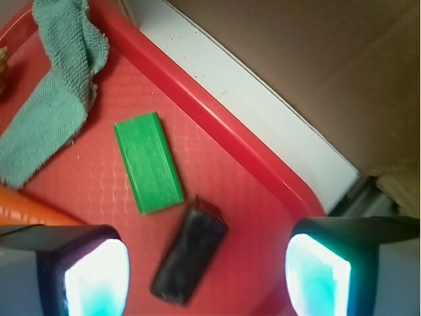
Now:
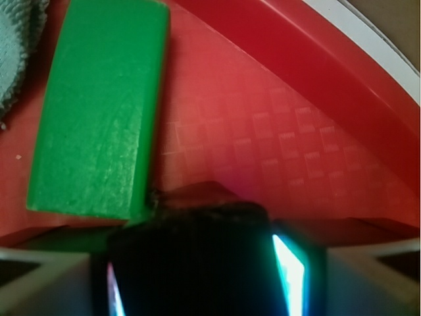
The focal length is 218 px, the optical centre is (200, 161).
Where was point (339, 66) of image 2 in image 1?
[225, 129]
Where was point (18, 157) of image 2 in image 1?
[78, 157]
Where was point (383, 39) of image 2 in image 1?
[284, 105]
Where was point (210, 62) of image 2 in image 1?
[170, 120]
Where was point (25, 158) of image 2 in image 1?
[81, 158]
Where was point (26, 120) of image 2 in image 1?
[83, 140]
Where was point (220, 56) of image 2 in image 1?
[176, 117]
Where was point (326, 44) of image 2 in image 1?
[219, 119]
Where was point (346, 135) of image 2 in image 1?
[238, 162]
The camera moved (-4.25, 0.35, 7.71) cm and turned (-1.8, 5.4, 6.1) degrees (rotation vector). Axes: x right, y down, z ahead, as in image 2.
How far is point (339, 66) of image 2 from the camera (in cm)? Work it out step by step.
Match in image 1: (225, 129)
Lens distortion: too large to triangulate
Depth by eye: about 6.4 cm
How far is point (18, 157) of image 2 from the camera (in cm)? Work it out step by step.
Match in image 1: (78, 157)
Lens distortion: too large to triangulate
Depth by eye: about 6.4 cm
